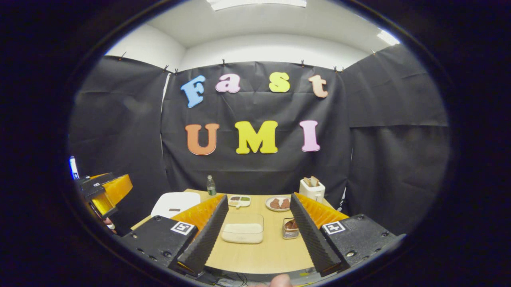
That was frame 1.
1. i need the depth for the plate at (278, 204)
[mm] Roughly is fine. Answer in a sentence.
It's roughly 778 millimetres from the lens.
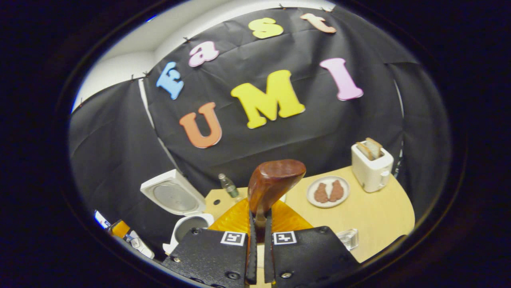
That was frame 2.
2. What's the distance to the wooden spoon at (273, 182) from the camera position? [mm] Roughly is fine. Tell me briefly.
73 millimetres, roughly.
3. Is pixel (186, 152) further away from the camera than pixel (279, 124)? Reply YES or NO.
YES
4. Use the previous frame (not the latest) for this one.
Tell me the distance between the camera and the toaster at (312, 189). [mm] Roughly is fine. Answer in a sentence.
The camera is 690 millimetres from the toaster at (312, 189).
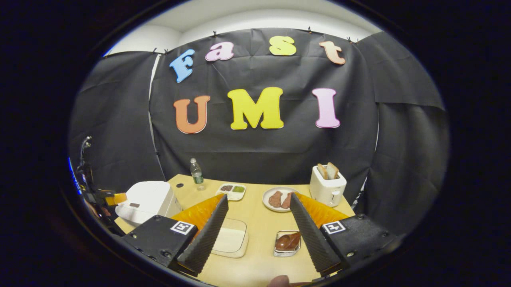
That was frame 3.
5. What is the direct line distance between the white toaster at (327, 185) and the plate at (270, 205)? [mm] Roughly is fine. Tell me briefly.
277 millimetres
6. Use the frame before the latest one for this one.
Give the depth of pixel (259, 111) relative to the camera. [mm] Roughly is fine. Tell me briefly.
Somewhere near 715 millimetres.
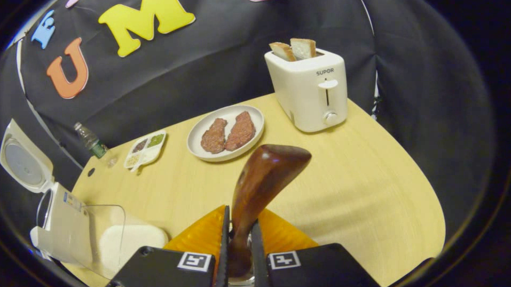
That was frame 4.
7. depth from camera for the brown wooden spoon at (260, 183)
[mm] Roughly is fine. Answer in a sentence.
Its depth is about 81 millimetres.
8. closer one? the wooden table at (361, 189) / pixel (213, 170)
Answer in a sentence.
It looks like the wooden table at (361, 189) is nearer.
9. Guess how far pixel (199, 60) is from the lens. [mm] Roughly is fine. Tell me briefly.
Roughly 534 millimetres from the viewpoint.
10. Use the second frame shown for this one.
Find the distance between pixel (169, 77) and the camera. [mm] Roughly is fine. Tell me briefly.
About 672 millimetres.
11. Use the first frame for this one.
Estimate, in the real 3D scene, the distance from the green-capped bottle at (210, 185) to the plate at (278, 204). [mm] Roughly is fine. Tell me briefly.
Just about 474 millimetres.
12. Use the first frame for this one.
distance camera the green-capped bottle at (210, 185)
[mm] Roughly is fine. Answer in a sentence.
The depth is 798 millimetres.
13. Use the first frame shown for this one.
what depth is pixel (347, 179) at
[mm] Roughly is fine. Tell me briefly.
Somewhere near 1022 millimetres.
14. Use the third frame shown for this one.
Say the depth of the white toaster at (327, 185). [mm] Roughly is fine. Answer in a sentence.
I'd say 441 millimetres.
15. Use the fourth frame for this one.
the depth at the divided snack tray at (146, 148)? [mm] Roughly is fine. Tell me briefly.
Depth: 458 millimetres.
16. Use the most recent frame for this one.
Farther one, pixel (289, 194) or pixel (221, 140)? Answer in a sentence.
Pixel (221, 140) is deeper.
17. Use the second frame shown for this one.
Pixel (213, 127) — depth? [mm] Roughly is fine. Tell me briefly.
Depth: 785 millimetres.
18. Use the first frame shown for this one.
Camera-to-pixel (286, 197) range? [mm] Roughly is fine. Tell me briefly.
Approximately 850 millimetres.
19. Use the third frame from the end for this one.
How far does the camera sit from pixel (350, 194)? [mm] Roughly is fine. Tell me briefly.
Around 408 millimetres.
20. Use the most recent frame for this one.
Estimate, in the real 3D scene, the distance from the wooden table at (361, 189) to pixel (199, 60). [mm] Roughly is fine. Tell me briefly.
Best guess: 640 millimetres.
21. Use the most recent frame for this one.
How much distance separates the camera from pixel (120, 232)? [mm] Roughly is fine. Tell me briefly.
Somewhere near 230 millimetres.
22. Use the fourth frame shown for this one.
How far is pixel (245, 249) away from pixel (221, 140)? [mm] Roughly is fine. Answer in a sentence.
It's about 320 millimetres.
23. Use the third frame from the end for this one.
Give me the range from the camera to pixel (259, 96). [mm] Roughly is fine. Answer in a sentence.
That's 675 millimetres.
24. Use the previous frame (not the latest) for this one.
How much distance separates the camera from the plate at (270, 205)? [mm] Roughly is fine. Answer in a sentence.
It's 543 millimetres away.
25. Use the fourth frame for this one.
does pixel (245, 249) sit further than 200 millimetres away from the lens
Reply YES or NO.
NO
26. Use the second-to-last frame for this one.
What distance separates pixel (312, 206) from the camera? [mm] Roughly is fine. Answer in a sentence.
Pixel (312, 206) sits about 106 millimetres away.
